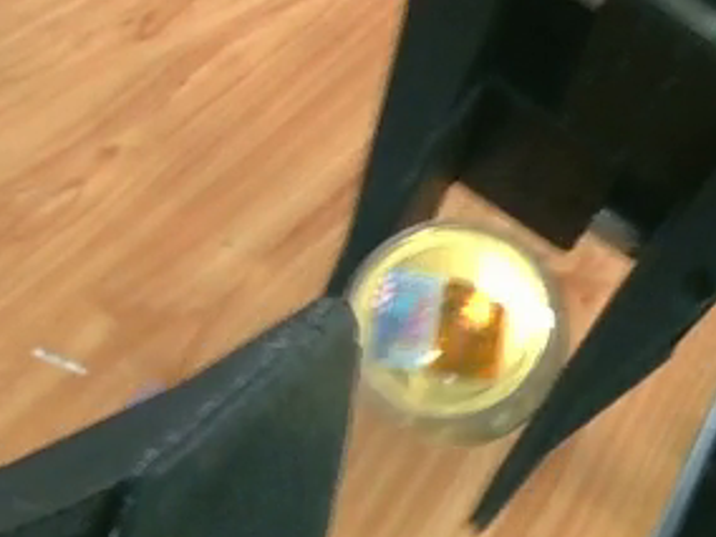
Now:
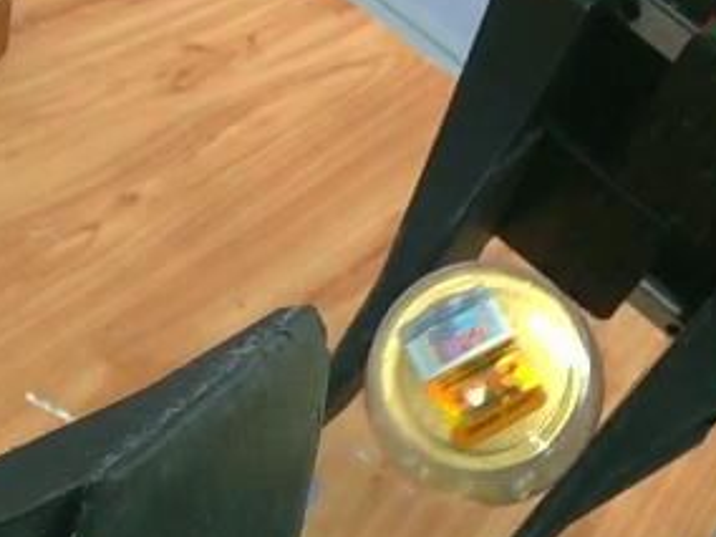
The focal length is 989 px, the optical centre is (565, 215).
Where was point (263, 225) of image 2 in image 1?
[243, 164]
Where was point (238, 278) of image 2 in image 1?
[223, 218]
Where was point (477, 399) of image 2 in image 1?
moved
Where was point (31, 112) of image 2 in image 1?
[2, 75]
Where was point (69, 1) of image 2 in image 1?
out of view
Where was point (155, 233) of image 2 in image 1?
[138, 182]
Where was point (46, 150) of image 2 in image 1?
[22, 111]
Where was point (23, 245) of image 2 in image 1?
[12, 208]
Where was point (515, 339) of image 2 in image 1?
moved
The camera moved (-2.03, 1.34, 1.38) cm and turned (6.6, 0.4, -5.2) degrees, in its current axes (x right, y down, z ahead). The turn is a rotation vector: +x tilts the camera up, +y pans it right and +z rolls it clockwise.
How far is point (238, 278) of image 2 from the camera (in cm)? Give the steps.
In image 1: (223, 218)
Lens distortion: small
With the camera's turn undone = (223, 218) rotated by (-6.6, -0.4, 5.2) degrees = (209, 301)
Disparity in x = 209 - 238 = -29 px
Pixels from centre = 209 - 565 = -356 px
Depth = (focal length · move right - pixels from centre · move ahead) / disparity = (989 · (-2.03) - (-356) · 1.38) / (-29) = (-2007.67 - (-491.28)) / (-29) = -1516.39 / (-29) = 52.3 cm
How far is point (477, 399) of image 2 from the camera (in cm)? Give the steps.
In image 1: it moved, so can't triangulate
Estimated depth ≈ 17.5 cm
